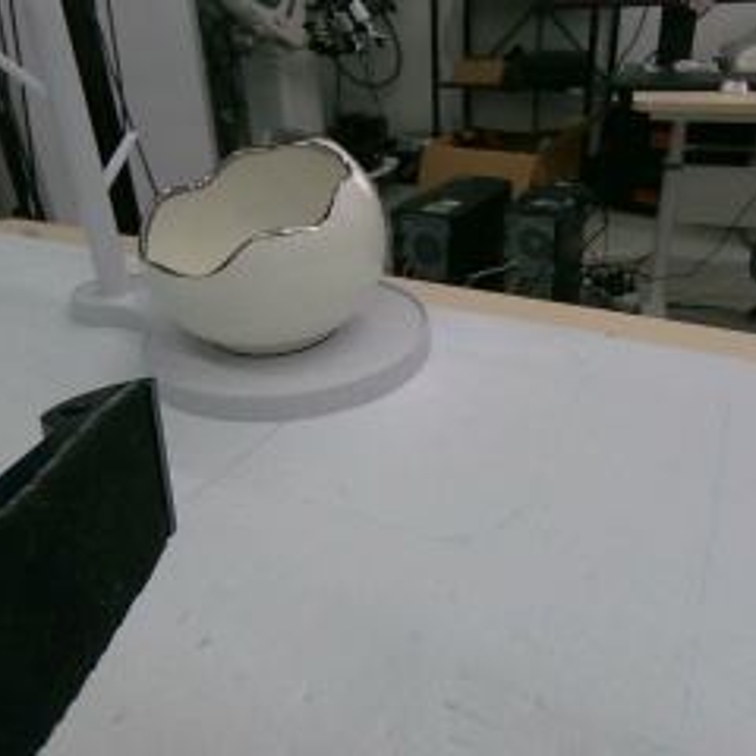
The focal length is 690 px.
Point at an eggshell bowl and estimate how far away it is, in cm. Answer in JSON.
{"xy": [218, 272], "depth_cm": 31.9}
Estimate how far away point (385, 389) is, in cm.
35.7
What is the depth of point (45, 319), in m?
0.457
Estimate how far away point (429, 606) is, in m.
0.236
